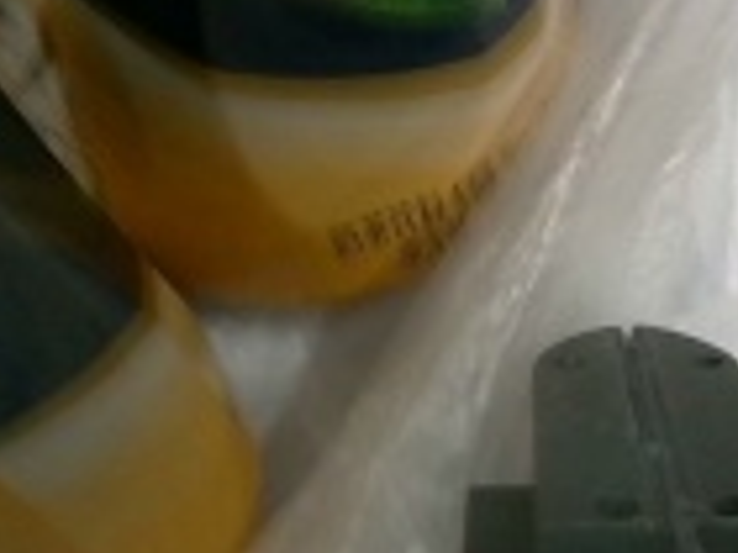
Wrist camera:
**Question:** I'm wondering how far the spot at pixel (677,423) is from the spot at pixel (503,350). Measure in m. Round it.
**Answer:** 0.03

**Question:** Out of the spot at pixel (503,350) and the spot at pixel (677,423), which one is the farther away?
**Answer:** spot at pixel (503,350)

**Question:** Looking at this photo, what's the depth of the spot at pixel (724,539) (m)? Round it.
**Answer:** 0.08

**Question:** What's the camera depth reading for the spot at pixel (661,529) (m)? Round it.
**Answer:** 0.08

